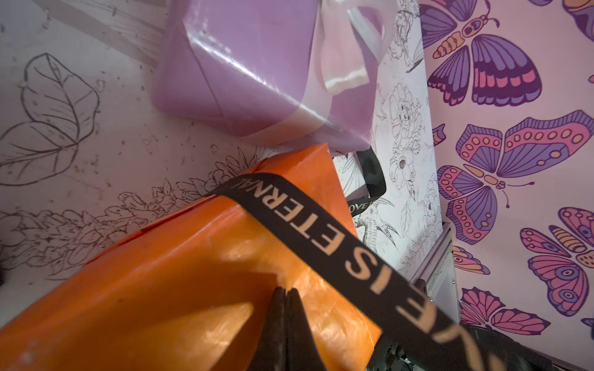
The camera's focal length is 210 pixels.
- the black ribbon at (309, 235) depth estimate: 7 centimeters
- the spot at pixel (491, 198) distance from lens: 45 centimeters
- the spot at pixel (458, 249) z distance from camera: 53 centimeters
